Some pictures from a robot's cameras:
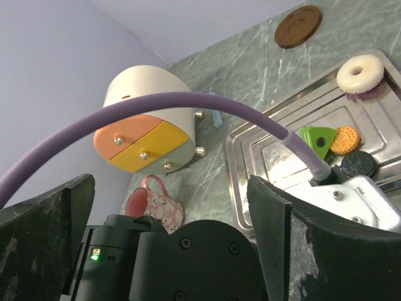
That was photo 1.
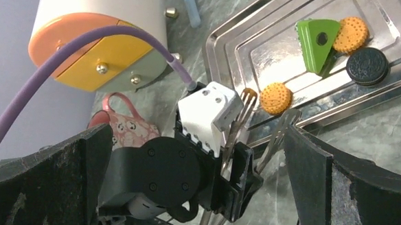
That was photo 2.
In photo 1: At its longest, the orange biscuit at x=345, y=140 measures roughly 2 inches.
